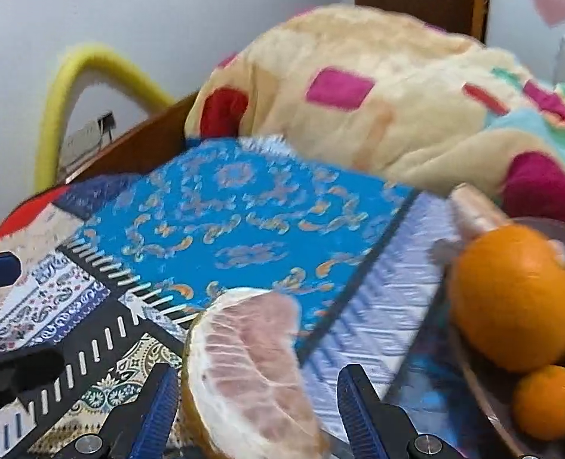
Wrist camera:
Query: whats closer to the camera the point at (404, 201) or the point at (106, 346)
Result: the point at (106, 346)
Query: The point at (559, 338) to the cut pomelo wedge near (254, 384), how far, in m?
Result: approx. 0.125 m
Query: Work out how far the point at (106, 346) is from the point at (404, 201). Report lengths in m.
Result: approx. 0.222 m
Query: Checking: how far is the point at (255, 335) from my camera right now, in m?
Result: approx. 0.153 m
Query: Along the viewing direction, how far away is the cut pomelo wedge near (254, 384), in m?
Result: approx. 0.127 m
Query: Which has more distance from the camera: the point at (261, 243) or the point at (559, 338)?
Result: the point at (261, 243)
